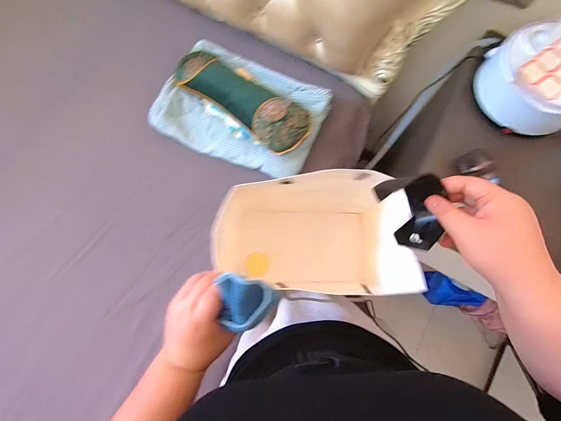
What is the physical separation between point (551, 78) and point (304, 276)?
0.566 metres

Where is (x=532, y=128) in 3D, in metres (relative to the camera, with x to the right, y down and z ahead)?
(0.503, -0.163, 0.537)

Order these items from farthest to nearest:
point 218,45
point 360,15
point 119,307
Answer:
point 218,45, point 119,307, point 360,15

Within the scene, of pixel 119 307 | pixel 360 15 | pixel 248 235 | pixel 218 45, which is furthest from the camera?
pixel 218 45

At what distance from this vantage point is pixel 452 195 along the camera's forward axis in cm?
28.4

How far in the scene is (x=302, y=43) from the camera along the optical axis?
29.27 inches

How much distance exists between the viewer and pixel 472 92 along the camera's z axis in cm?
57.2

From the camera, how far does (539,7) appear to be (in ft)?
2.192

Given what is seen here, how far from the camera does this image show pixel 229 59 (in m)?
0.823

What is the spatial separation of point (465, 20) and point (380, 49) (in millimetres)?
327

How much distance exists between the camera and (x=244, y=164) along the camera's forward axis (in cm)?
76.5

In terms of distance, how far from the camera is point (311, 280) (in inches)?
21.16

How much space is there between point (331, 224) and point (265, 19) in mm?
619

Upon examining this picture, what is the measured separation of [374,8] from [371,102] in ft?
0.940

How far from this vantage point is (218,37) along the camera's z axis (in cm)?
85.9

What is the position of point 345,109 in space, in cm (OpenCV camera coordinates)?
(19.2, -29.7, 79.1)

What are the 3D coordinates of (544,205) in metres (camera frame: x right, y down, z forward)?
(0.630, -0.011, 0.644)

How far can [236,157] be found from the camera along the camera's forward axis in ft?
2.532

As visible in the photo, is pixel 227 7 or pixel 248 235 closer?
pixel 248 235

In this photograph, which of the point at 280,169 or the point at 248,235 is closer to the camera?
the point at 248,235

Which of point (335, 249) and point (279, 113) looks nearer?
point (335, 249)

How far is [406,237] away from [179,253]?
2.198 ft

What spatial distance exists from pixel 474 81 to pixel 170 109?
766mm
